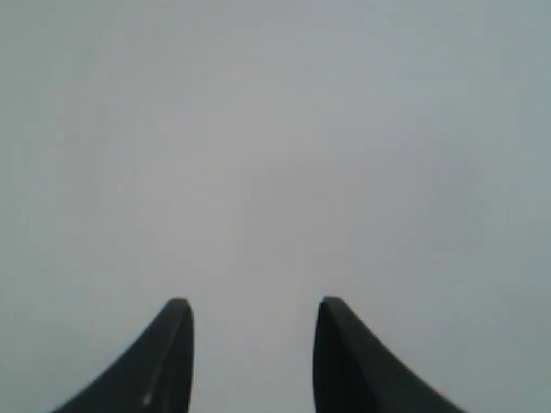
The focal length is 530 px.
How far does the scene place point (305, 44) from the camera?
361mm

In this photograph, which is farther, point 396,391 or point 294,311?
point 294,311

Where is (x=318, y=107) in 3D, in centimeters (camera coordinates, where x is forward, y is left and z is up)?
(35.4, -2.9, 6.7)

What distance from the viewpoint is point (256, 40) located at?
1.180ft

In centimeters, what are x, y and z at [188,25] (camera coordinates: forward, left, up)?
(35.9, 5.9, 12.4)

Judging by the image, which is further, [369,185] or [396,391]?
[369,185]

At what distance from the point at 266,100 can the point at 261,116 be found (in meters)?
0.012

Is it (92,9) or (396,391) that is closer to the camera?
(396,391)

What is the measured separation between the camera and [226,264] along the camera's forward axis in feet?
1.107

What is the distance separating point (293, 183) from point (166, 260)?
0.096 metres

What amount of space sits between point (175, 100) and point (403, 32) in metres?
0.163

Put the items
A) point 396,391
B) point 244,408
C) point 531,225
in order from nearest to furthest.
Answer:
point 396,391 < point 244,408 < point 531,225

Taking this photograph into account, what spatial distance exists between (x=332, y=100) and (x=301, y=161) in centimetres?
4.7

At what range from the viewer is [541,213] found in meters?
0.352

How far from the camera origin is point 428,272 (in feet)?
1.126

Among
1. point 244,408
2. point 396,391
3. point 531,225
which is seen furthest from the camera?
point 531,225

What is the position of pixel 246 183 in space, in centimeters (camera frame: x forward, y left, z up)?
(34.5, 1.9, 1.5)

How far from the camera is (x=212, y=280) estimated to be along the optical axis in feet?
1.102

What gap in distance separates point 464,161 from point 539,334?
118mm

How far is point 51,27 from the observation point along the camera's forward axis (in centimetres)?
35.3

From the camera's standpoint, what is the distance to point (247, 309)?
33.5 centimetres

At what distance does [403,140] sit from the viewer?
0.354 metres

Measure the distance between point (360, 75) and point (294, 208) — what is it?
4.00 inches
